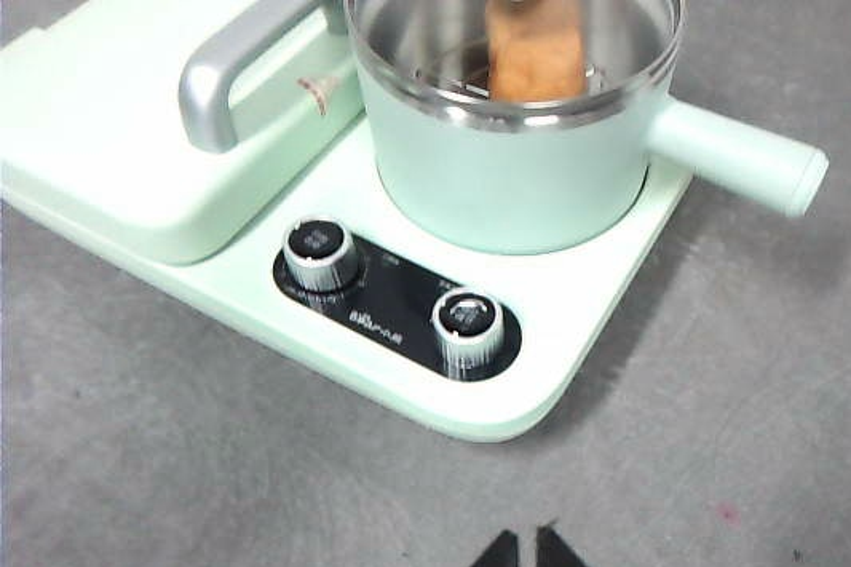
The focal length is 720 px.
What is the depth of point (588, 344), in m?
0.356
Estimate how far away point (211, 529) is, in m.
0.352
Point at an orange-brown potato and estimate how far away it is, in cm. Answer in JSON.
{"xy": [534, 55], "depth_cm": 33.6}
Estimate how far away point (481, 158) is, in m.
0.321
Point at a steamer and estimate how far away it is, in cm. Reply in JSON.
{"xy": [511, 176], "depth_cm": 32.8}
